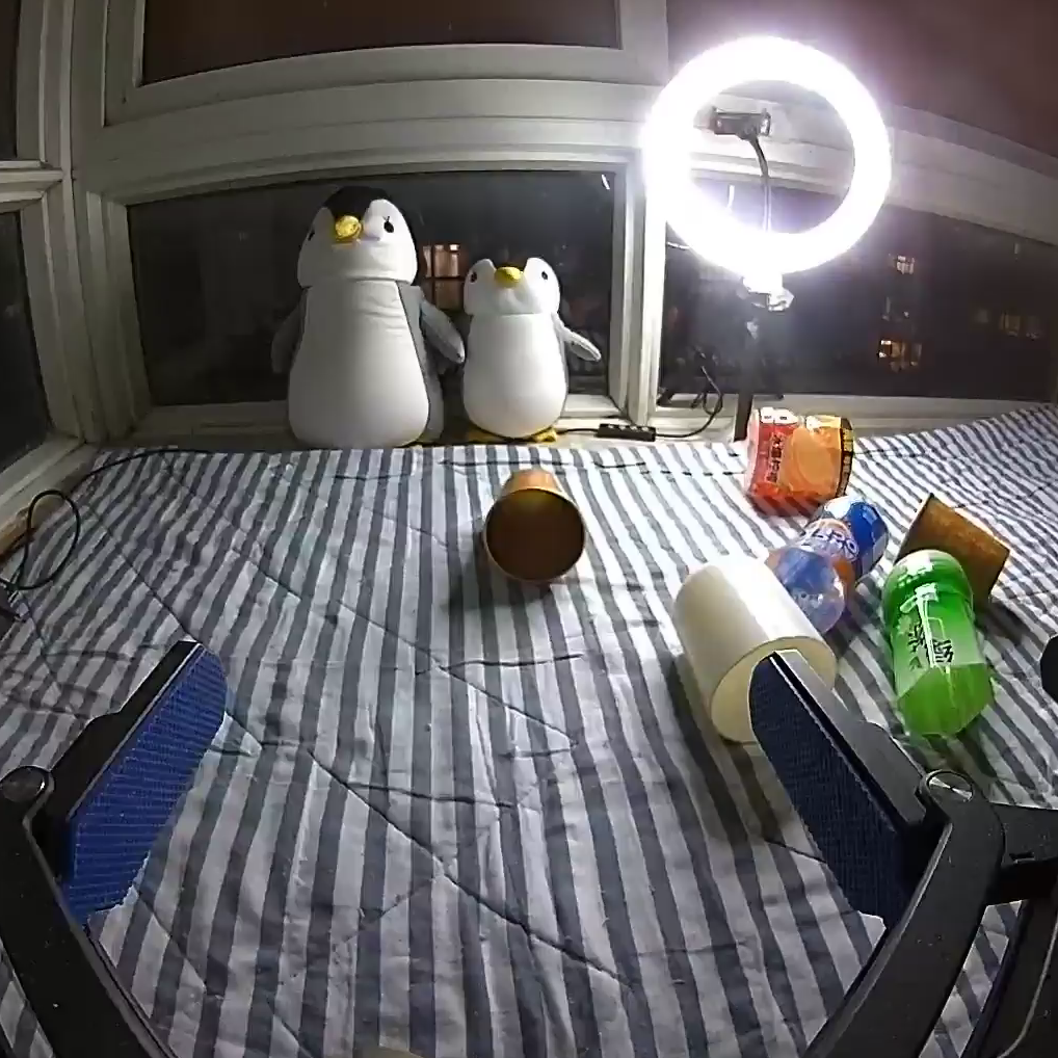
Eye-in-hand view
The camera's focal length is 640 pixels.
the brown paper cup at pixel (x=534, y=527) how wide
0.074 m
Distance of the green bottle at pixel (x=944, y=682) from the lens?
0.275 m
